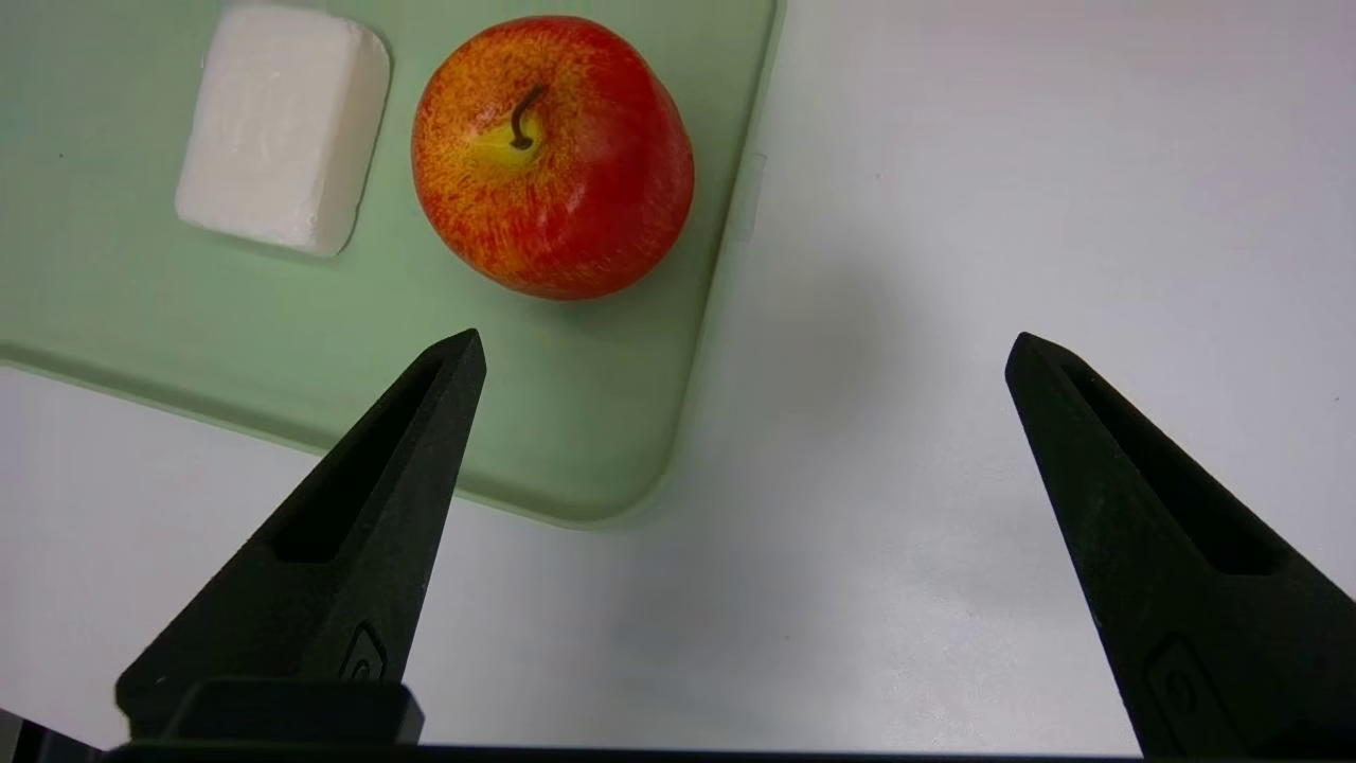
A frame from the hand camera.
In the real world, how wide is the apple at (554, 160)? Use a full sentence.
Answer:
The apple at (554, 160) measures 7.4 centimetres across.
